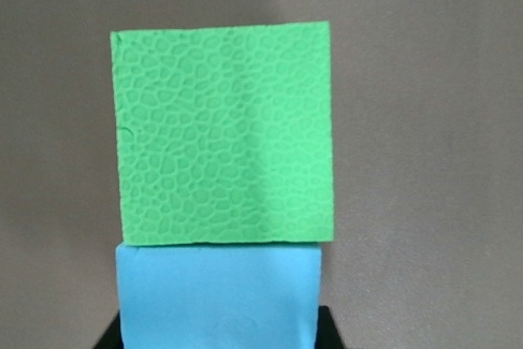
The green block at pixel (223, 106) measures 5.8 centimeters across.
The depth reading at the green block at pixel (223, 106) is 11.1 centimeters.
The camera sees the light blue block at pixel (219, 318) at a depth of 11.8 centimeters.
